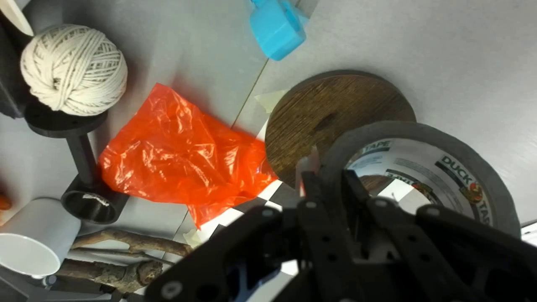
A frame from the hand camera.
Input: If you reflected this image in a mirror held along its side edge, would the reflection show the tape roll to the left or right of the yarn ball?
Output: left
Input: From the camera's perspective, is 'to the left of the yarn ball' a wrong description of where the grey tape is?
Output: yes
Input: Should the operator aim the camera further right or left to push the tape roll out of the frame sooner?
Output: left
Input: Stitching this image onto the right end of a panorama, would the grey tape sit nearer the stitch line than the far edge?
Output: no
